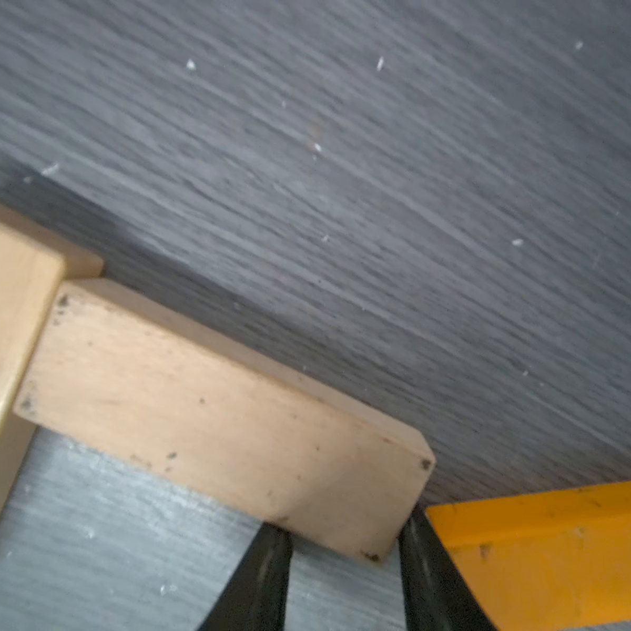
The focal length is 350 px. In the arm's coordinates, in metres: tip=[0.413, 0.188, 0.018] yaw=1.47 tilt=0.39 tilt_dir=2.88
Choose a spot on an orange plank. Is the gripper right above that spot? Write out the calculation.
Orange plank: at (603, 552)
Spot straight below the gripper: (357, 519)
Offset right in the picture ≈ 0.063 m
Offset up in the picture ≈ -0.005 m
Picture right, in the arm's axes = (cos(yaw), sin(yaw)) = (cos(1.47), sin(1.47)) = (0.101, 0.995)
Picture up, in the arm's axes = (-sin(yaw), cos(yaw)) = (-0.995, 0.101)
Move = offset right × picture right + offset up × picture up = 0.063 × (0.101, 0.995) + (-0.005) × (-0.995, 0.101) = (0.011, 0.062) m
Goal = tip + move = (0.413, 0.188) + (0.011, 0.062) = (0.424, 0.250) m
Length of the move = √(0.011² + 0.062²) = 0.063 m
Lined up (within 0.02 m)? 0.063 ≥ 0.02, so no
